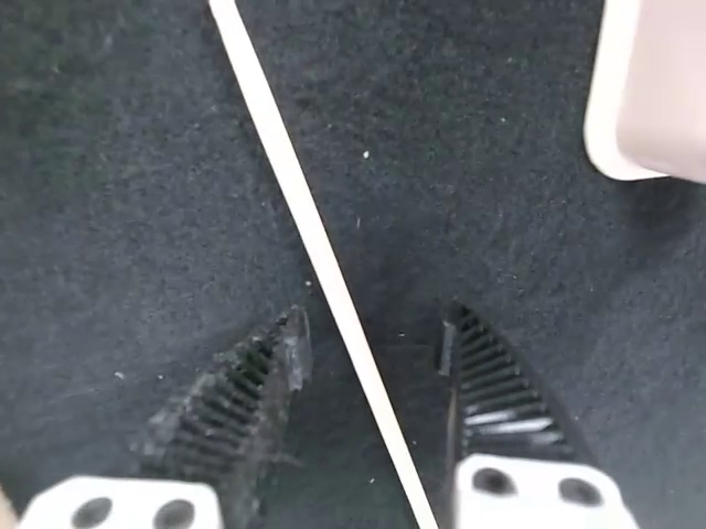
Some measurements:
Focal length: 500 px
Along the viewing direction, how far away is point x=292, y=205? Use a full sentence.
In this image, the depth of point x=292, y=205 is roughly 12.7 cm.
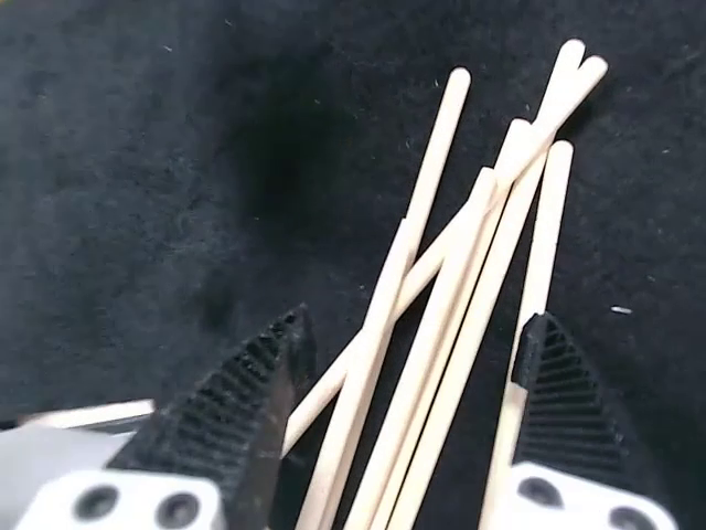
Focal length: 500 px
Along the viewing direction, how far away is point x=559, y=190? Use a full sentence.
In this image, the depth of point x=559, y=190 is roughly 13.2 cm.
